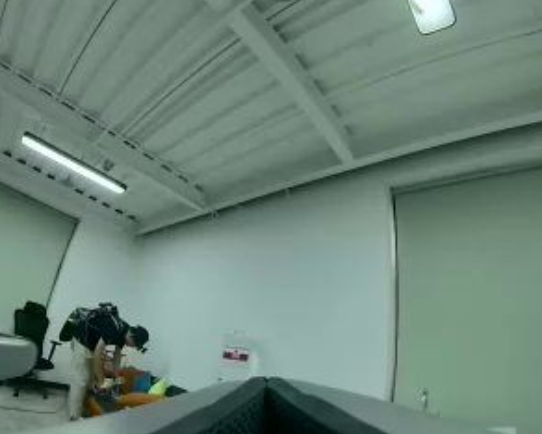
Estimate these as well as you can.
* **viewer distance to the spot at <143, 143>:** 2.7 metres
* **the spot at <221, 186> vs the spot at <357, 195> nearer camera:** the spot at <357, 195>
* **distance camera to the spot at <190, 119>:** 2.3 metres
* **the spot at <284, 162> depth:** 2.7 metres
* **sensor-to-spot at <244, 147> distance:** 2.5 metres
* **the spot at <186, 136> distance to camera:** 2.5 metres
